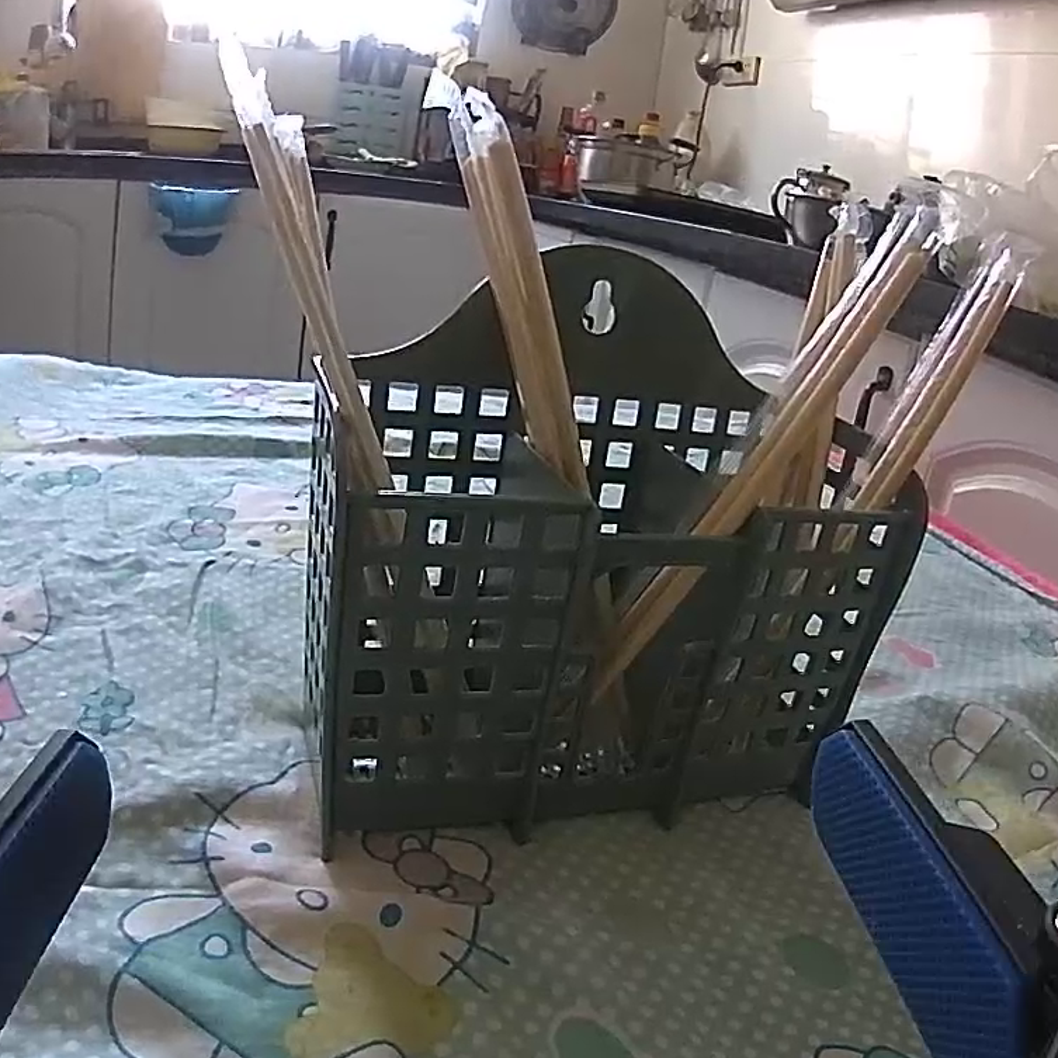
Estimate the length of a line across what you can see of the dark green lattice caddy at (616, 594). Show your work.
True size ≈ 17.6 cm
Endpoints: (582, 244), (637, 806)
Size in pixels = √((637 - 582)² + (806 - 244)²) = 565 px
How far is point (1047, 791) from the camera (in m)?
0.275
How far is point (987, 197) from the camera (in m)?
0.628
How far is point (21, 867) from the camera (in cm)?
8.3
